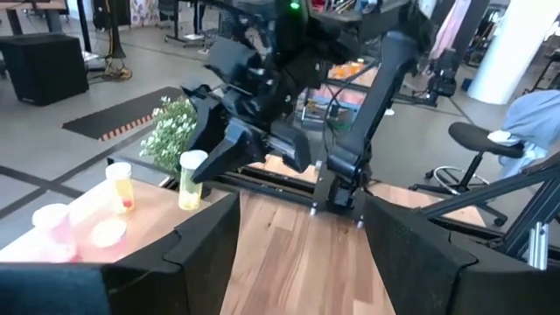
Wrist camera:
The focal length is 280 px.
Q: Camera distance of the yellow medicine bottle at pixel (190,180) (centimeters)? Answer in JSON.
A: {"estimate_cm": 29}
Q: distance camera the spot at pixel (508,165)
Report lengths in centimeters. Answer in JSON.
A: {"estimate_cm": 199}
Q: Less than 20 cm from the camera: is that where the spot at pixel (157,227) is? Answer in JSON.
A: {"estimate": false}
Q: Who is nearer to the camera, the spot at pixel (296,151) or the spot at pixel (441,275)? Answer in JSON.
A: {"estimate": "spot at pixel (441,275)"}
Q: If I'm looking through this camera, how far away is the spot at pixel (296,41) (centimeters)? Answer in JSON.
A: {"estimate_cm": 28}
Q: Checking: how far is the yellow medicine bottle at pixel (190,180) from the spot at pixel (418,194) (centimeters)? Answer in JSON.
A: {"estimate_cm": 63}
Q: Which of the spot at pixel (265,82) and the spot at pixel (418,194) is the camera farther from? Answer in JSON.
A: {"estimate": "spot at pixel (418,194)"}
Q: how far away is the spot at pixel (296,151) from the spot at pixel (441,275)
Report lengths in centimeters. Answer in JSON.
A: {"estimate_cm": 23}
